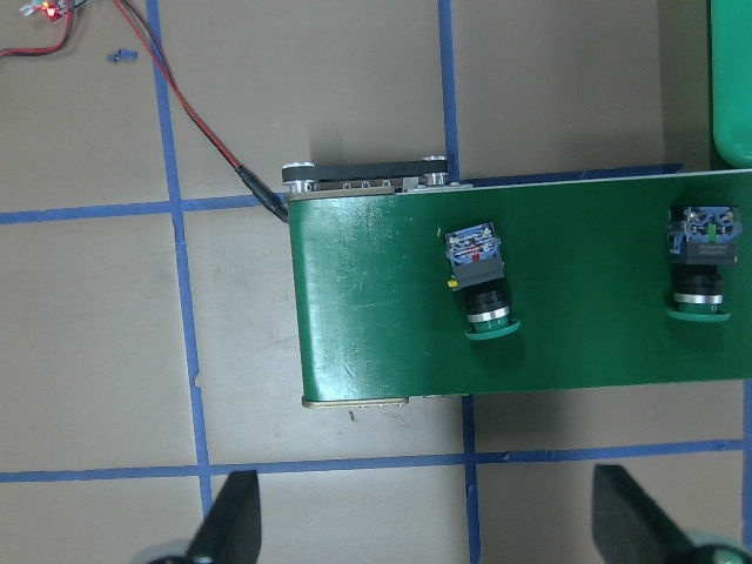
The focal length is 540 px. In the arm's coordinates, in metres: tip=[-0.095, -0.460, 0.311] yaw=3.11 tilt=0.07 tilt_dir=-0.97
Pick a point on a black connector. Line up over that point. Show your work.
Black connector: at (262, 193)
Going straight down, the gripper lands at: (413, 344)
Gap right in the image ≈ -0.124 m
Gap up in the image ≈ 0.120 m
Image right, in the arm's axes = (cos(yaw), sin(yaw)) = (cos(3.11), sin(3.11)) = (-1.000, 0.032)
Image up, in the arm's axes = (-sin(yaw), cos(yaw)) = (-0.032, -1.000)
Move = gap right * image right + gap up * image up = -0.124 * (-1.000, 0.032) + 0.120 * (-0.032, -1.000) = (0.120, -0.124) m
Goal = tip + move = (-0.095, -0.460) + (0.120, -0.124) = (0.025, -0.584) m
Distance to move = sqrt(0.120^2 + (-0.124)^2) = 0.173 m
Lined up before moving (within 0.02 m)? 0.173 >= 0.02, so no
